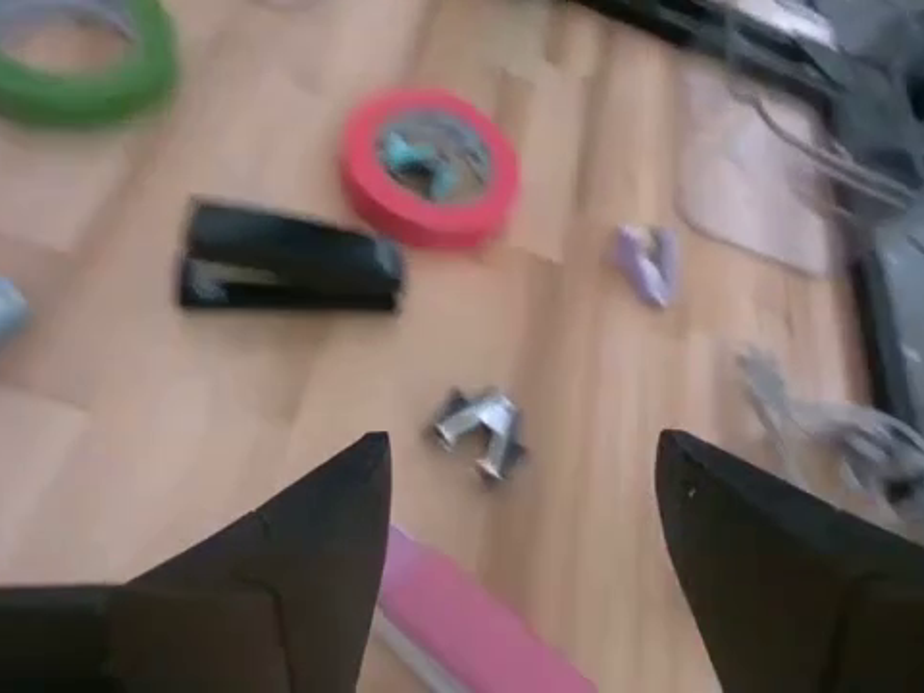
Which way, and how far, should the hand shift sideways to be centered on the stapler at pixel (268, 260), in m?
My estimate is 0.112 m left.
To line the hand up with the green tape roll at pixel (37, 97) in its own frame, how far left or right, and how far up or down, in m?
Move the gripper 0.249 m left and 0.066 m up.
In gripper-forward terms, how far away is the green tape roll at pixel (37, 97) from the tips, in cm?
27.0 cm.
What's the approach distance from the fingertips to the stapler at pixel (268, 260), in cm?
About 21.0 cm.
